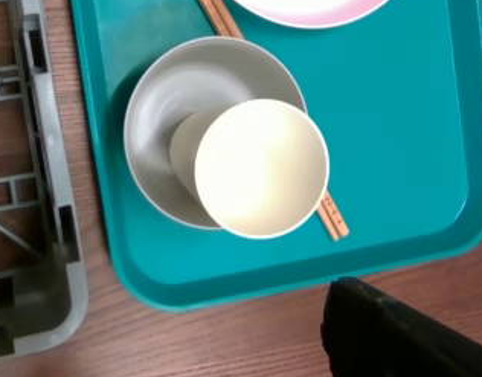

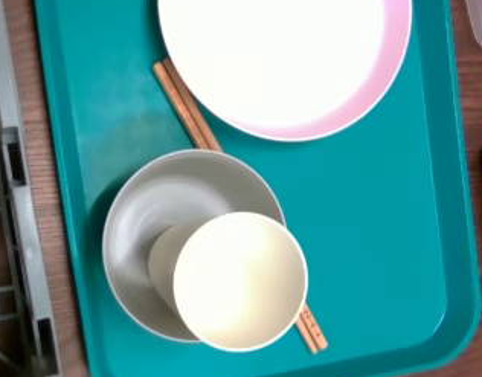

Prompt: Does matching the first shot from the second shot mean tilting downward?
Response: yes

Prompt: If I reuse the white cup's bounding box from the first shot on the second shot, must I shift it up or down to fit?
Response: down

